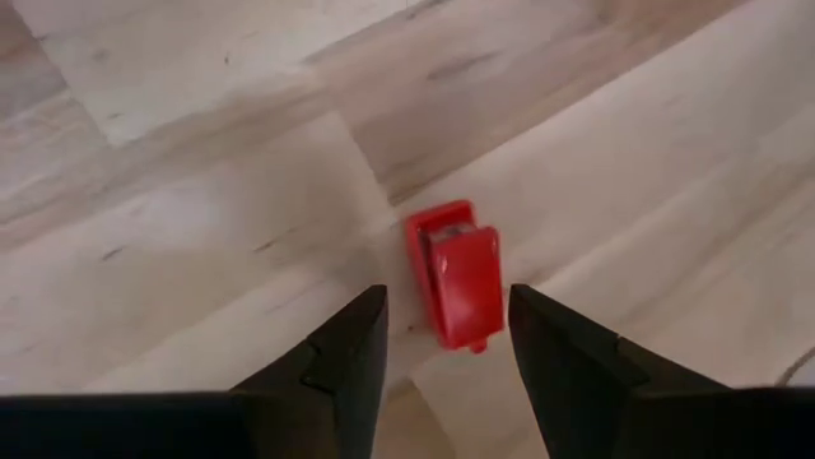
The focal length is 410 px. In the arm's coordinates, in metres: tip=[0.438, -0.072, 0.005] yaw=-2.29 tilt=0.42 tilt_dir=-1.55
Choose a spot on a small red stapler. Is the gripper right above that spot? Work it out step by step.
Small red stapler: pixel (457, 281)
Spot straight below the gripper: (454, 299)
Error right in the picture ≈ -0.002 m
Error up in the picture ≈ 0.006 m
Picture right, in the arm's axes = (cos(yaw), sin(yaw)) = (cos(-2.29), sin(-2.29)) = (-0.659, -0.752)
Picture up, in the arm's axes = (-sin(yaw), cos(yaw)) = (0.752, -0.659)
Move = error right × picture right + error up × picture up = -0.002 × (-0.659, -0.752) + 0.006 × (0.752, -0.659) = (0.006, -0.002) m
Target = tip + move = (0.438, -0.072) + (0.006, -0.002) = (0.444, -0.074) m
Length of the move = √(0.006² + (-0.002)²) = 0.006 m
Lined up (within 0.02 m)? 0.006 < 0.02, so yes
